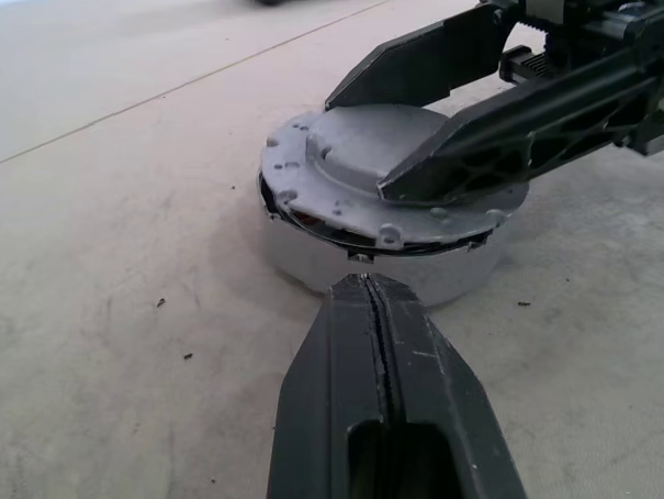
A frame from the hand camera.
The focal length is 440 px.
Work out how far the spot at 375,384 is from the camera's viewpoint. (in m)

Around 0.059 metres.

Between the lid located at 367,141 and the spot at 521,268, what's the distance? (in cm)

Around 7.5 centimetres.

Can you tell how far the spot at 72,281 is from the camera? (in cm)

Around 16.1 centimetres.

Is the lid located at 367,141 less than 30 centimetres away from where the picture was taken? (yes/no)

Yes.

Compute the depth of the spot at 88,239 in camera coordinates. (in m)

Around 0.180 metres.

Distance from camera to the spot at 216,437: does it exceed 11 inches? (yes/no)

No.

